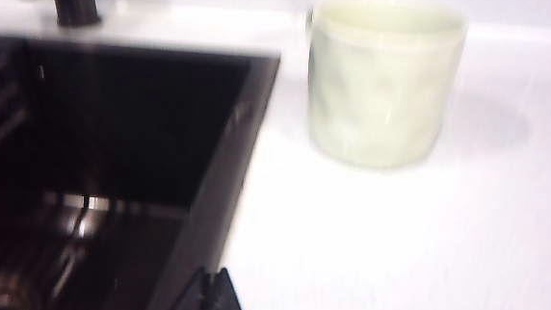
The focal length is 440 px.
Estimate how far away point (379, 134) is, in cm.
26.1
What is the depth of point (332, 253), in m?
0.225
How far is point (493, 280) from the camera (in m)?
0.211
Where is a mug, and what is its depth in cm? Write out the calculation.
Location: (382, 81)
Edges: (308, 79), (455, 79)
Span in pixels = 455 - 308 = 147 px
Physical span: about 8.6 cm
Depth = focal length * physical span / span in pixels = 440 * 8.6 / 147 = 25.7 cm
